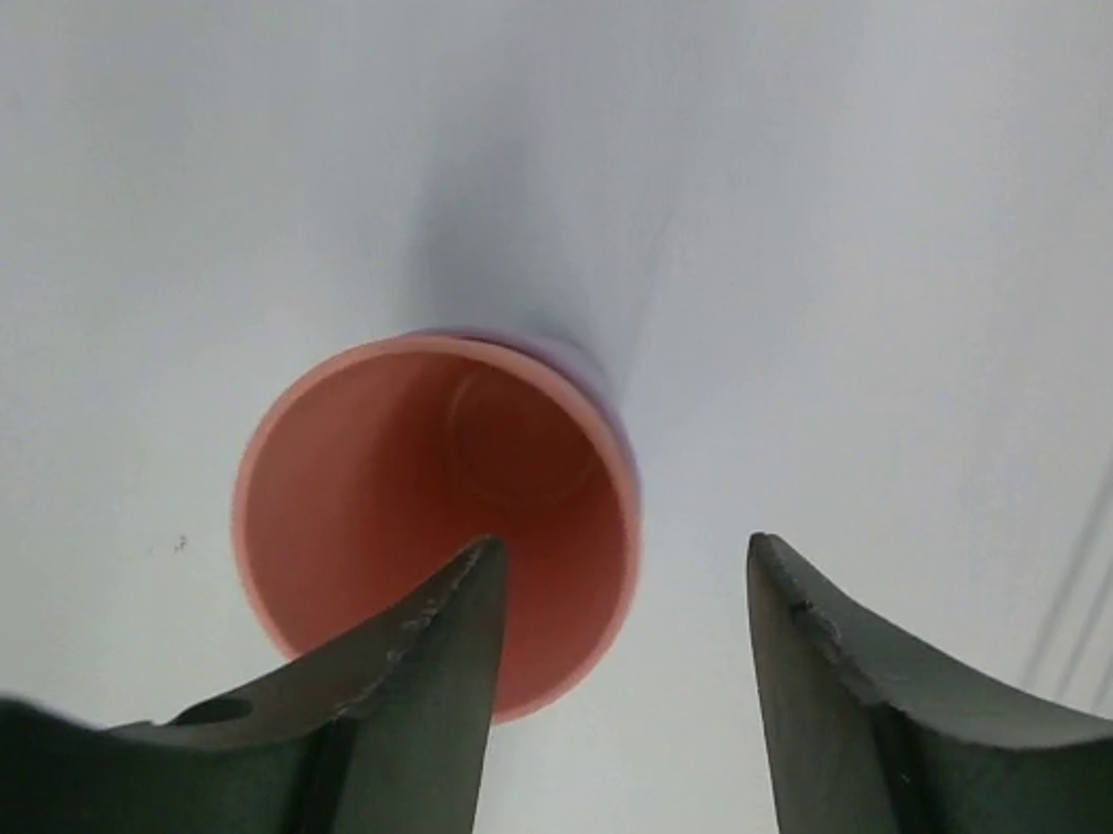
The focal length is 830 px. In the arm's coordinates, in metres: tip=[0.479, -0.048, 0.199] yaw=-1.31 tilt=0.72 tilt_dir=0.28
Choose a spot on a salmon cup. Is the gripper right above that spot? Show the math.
Salmon cup: pixel (426, 522)
Going straight down, the gripper lands at: (638, 425)
Error right in the image: about -0.067 m
Error up in the image: about -0.023 m
Image right, in the arm's axes = (cos(yaw), sin(yaw)) = (cos(-1.31), sin(-1.31)) = (0.258, -0.966)
Image up, in the arm's axes = (-sin(yaw), cos(yaw)) = (0.966, 0.258)
Move = error right * image right + error up * image up = -0.067 * (0.258, -0.966) + (-0.023) * (0.966, 0.258) = (-0.040, 0.059) m
New position = tip + move = (0.479, -0.048) + (-0.040, 0.059) = (0.439, 0.011) m
Distance to move = sqrt((-0.040)^2 + 0.059^2) = 0.071 m
Lined up (within 0.02 m)? 0.071 >= 0.02, so no
